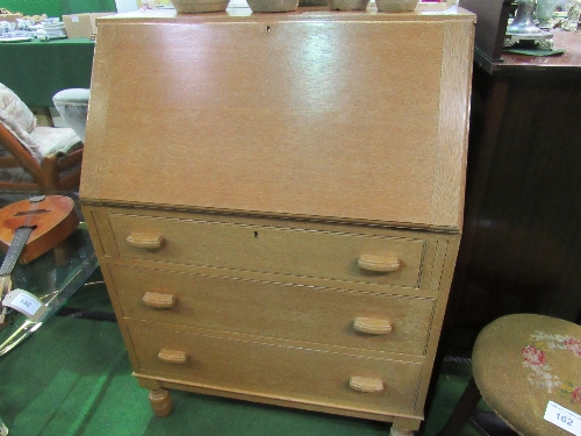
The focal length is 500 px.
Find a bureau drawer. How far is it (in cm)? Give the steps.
Location: (277, 309)
Edges: (114, 286), (428, 328)
Size in pixels = √((428 - 114)² + (328 - 286)²) = 317 px
True size ≈ 75.5 cm
Distance from the camera = focal length · true size / size in pixels = 500 · 75.5 / 317 = 119.1 cm
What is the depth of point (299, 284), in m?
1.147
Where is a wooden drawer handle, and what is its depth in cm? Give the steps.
Location: (372, 326)
Edges: (353, 323), (391, 328)
Size in pixels = √((391 - 353)² + (328 - 323)²) = 38 px
True size ≈ 8.4 cm
Distance from the camera = focal length · true size / size in pixels = 500 · 8.4 / 38 = 110.5 cm
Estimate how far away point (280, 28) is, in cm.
108.7
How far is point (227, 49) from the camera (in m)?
1.109
